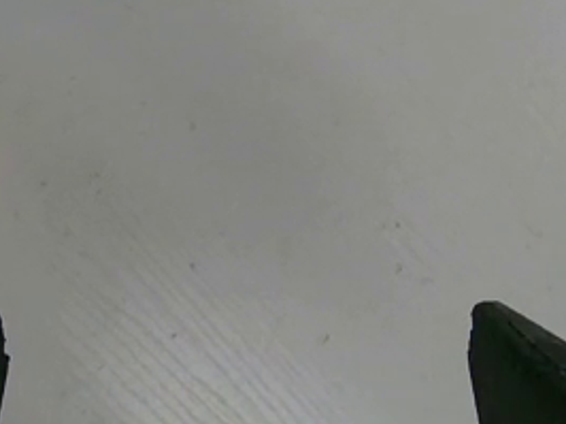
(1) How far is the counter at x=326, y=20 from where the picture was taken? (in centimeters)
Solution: 37.5 cm
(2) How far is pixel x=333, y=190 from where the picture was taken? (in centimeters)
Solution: 35.2 cm
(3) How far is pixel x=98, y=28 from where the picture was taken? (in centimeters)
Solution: 34.1 cm
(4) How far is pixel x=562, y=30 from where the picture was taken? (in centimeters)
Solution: 41.6 cm
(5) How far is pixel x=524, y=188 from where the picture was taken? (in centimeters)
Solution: 38.2 cm
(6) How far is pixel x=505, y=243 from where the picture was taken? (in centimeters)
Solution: 37.1 cm
